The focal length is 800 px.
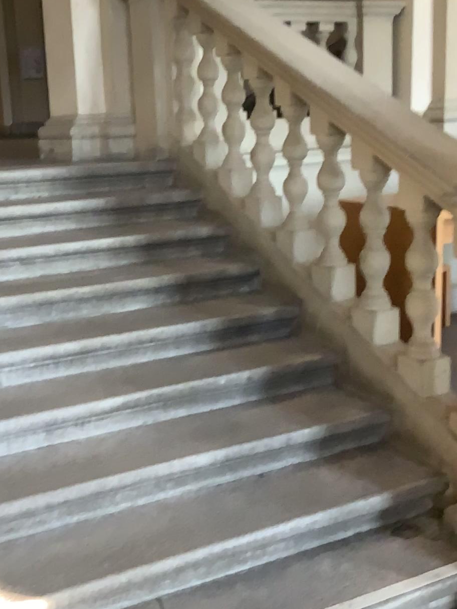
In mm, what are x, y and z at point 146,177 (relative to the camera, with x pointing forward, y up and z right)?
(4386, 704, -452)

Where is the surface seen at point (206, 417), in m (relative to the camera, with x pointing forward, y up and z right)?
(3.02, -0.42, -0.08)

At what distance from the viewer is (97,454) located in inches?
108

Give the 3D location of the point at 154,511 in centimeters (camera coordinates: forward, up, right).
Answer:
(263, -67, -24)

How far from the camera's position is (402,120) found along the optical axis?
2967 millimetres

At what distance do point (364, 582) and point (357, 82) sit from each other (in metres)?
1.85

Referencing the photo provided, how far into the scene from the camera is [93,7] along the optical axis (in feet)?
15.6

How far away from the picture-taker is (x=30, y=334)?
3.16 meters

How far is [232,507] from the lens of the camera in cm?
267

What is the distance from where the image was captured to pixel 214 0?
3.80m

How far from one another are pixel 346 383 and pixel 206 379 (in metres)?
0.59

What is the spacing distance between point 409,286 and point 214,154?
1.58 metres

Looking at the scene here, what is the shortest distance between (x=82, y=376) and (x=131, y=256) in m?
0.88

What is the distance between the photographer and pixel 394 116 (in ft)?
9.76

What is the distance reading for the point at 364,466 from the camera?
2.97 metres

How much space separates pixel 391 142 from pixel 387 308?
630 mm

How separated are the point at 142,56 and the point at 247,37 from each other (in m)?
1.16

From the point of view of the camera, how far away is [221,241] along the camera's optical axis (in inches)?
158
